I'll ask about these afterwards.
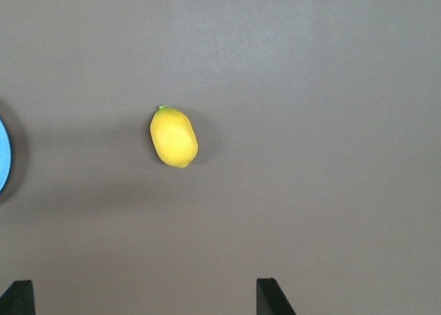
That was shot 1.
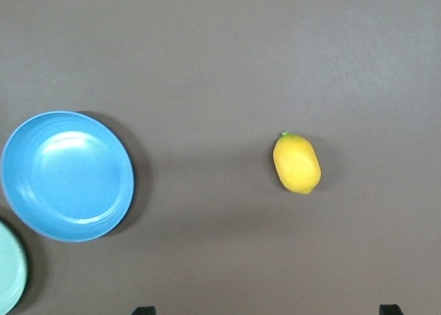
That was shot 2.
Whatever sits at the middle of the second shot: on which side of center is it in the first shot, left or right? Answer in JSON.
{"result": "left"}
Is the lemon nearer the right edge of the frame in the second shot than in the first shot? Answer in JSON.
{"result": "yes"}
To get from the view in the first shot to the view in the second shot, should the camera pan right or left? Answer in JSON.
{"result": "left"}
